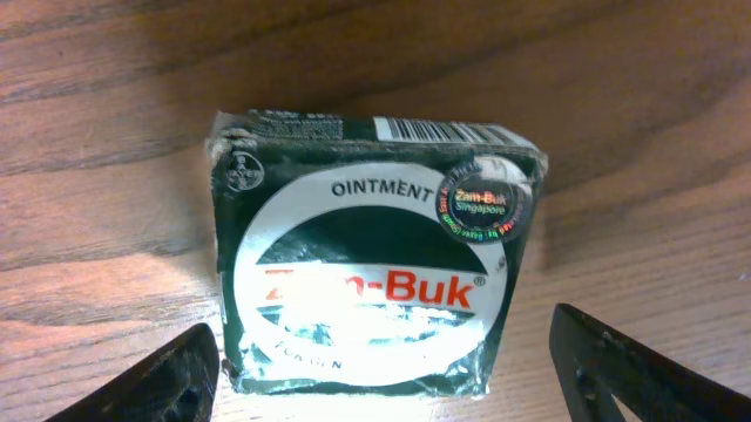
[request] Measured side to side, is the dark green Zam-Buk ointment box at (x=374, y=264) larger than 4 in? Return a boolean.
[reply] false
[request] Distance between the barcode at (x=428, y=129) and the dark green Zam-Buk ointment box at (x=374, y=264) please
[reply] It's about 1.2 in.
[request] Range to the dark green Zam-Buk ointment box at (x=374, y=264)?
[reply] 3.1 in.
